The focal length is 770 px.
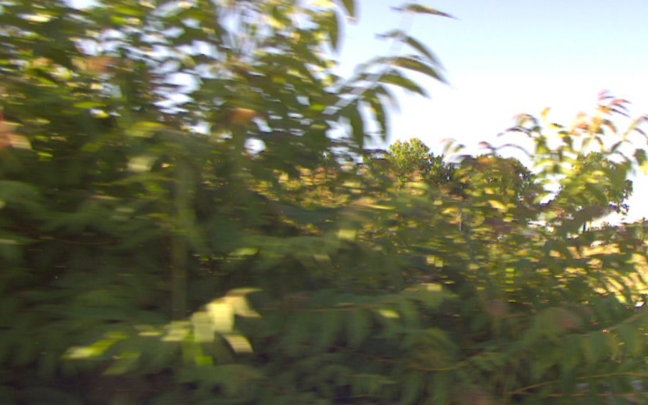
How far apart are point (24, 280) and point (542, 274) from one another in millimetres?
1746

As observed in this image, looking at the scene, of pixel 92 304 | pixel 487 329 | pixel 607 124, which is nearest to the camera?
pixel 92 304

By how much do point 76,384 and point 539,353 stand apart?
1.24m

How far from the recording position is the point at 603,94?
2500mm

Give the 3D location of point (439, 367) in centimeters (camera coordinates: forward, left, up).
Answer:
(198, -31, -42)

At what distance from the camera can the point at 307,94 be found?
1954mm

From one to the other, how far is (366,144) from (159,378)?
792 mm

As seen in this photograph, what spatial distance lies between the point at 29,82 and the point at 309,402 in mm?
1006

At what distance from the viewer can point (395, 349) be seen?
1987mm

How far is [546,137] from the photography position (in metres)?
2.67

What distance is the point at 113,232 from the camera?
6.42ft

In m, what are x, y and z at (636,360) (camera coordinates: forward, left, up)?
(2.25, -0.96, -0.46)

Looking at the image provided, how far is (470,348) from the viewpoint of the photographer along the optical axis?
1.97m

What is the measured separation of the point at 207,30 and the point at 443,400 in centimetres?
122

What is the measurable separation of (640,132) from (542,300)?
69cm

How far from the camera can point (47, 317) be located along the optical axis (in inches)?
73.8

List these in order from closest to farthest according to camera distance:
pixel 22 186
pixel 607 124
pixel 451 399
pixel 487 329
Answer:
pixel 22 186 < pixel 451 399 < pixel 487 329 < pixel 607 124

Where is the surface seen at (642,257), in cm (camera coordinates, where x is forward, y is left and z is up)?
(222, -95, -15)

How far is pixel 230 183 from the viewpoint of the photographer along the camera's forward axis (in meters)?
1.89

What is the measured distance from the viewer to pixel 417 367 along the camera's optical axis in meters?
2.05

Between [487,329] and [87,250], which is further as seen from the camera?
[487,329]

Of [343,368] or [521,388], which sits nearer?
[343,368]
